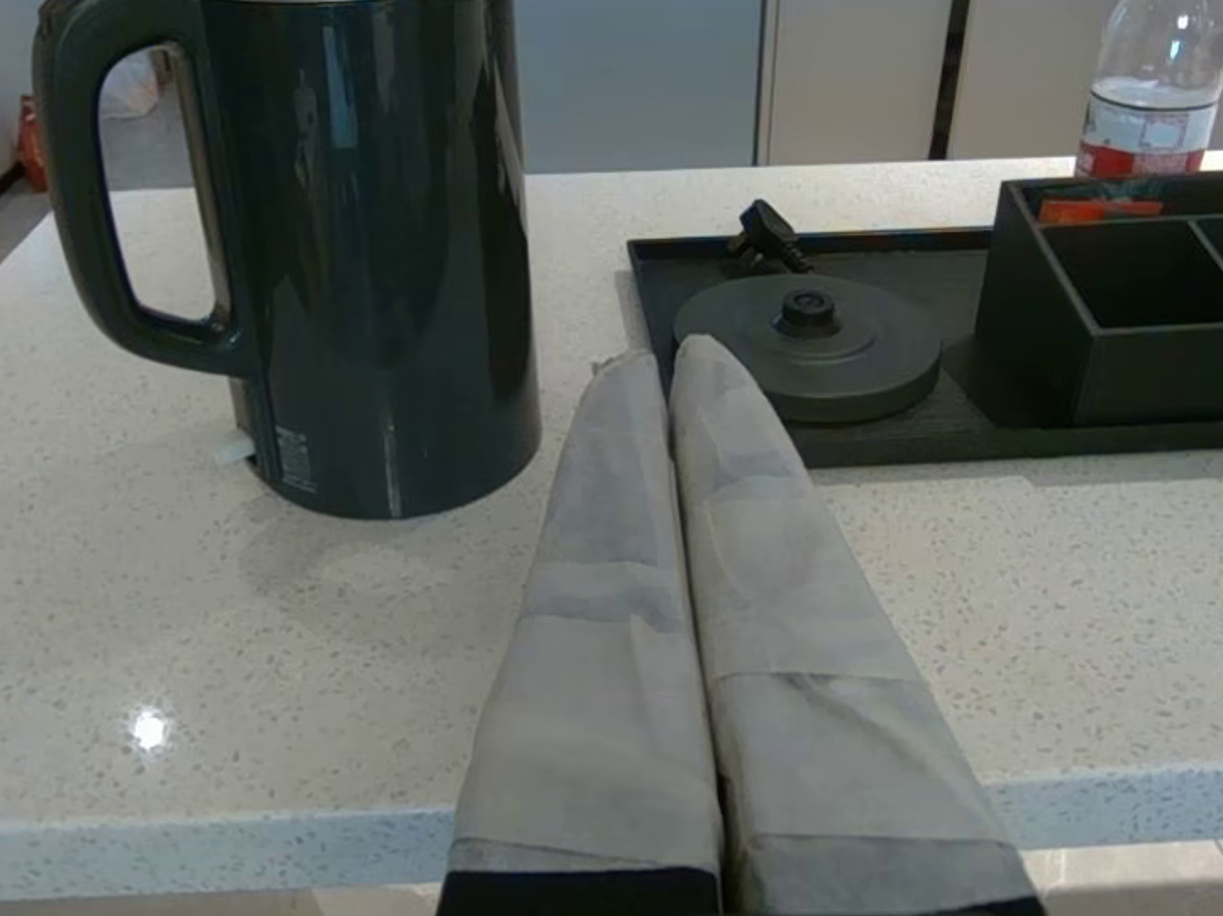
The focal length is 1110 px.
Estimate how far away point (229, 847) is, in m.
0.365
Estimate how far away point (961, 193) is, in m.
0.797
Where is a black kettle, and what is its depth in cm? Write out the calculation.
Location: (361, 209)
Edge pixels: (58, 233), (524, 217)
Apparent size = sqrt((524 - 58)^2 + (233 - 217)^2) = 466 px
Real size: about 17.9 cm
Distance = focal length * real size / apparent size = 1110 * 17.9 / 466 = 42.6 cm
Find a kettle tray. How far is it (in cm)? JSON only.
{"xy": [1003, 412], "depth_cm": 54.7}
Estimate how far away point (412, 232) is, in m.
0.427
